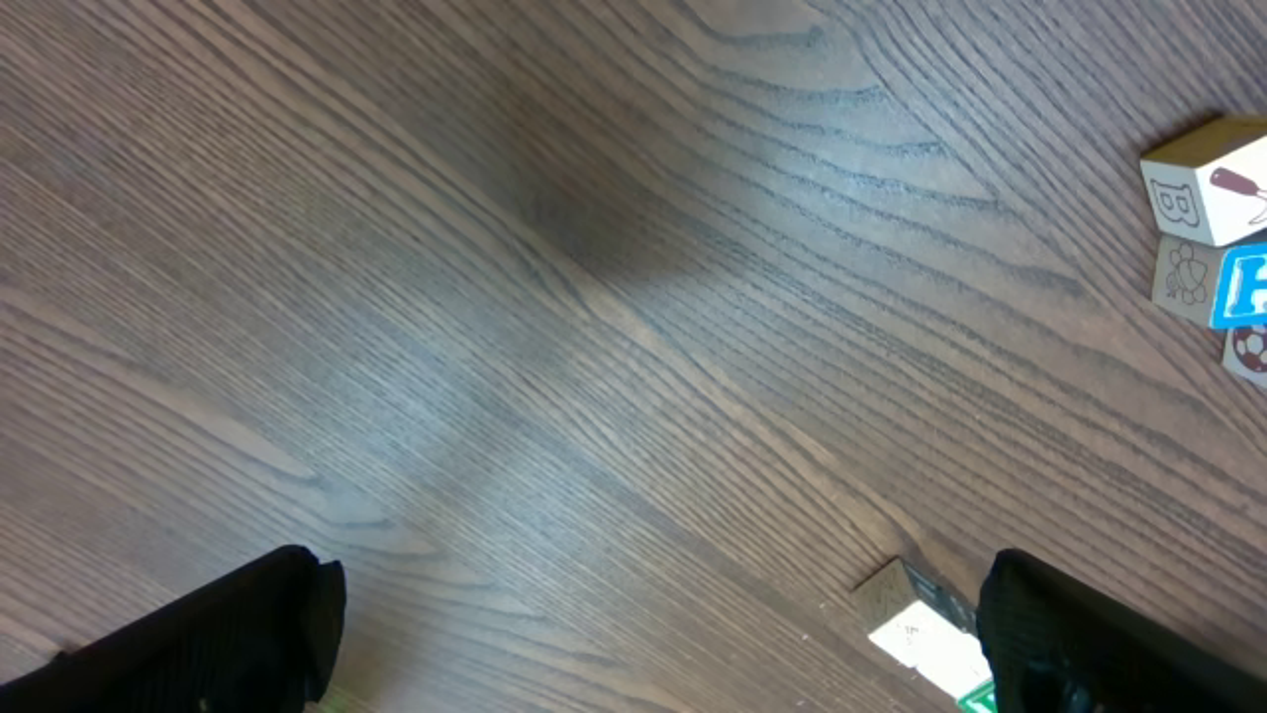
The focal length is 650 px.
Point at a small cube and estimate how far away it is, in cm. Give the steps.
Location: (1208, 169)
Opposite edges: (1203, 127), (1203, 242)
Span in the image = 242 - 127 = 115 px
Actual span ≈ 4.0 cm
Depth = focal length × actual span / span in the image = 650 × 4.0 / 115 = 22.6 cm
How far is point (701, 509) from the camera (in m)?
0.302
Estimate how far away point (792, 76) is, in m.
0.229
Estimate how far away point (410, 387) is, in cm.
28.4
